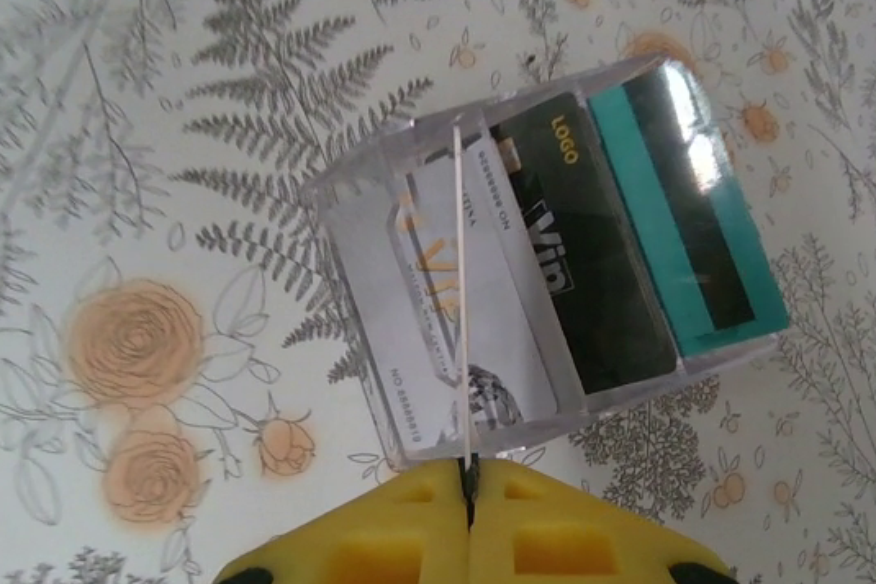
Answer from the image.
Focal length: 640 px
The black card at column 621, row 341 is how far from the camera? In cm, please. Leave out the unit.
19.3
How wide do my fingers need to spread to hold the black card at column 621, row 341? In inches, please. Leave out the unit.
1.2
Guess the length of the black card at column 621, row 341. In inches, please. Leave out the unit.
3.5
